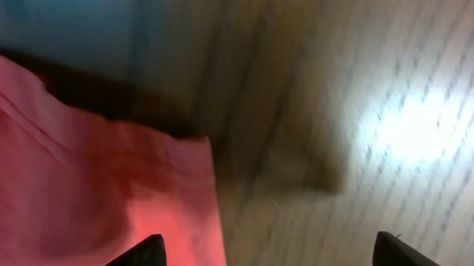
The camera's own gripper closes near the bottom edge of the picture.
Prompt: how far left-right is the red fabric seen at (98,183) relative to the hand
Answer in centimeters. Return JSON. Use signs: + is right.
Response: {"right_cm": -6.3}

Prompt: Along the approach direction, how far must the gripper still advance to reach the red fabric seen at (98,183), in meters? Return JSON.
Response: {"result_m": 0.020}

